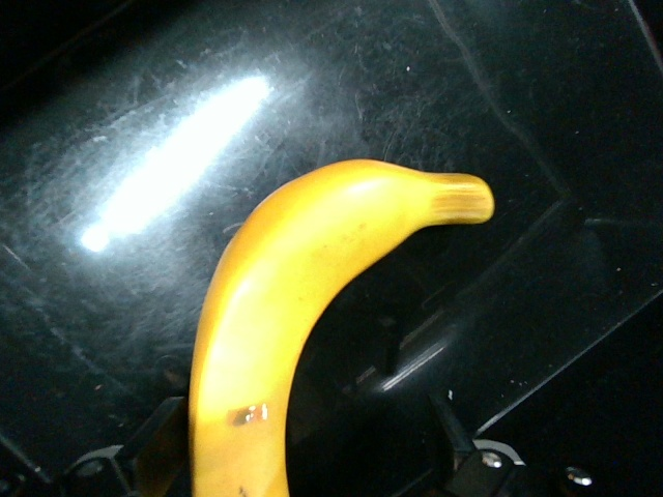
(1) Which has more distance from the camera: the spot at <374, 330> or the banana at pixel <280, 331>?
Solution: spot at <374, 330>
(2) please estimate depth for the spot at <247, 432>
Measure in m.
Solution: 0.129
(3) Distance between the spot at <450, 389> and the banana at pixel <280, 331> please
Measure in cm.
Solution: 8.9
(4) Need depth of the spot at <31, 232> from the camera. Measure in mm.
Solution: 140
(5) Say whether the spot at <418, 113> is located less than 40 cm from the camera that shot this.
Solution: yes
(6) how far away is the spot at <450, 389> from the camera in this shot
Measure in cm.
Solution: 17.4
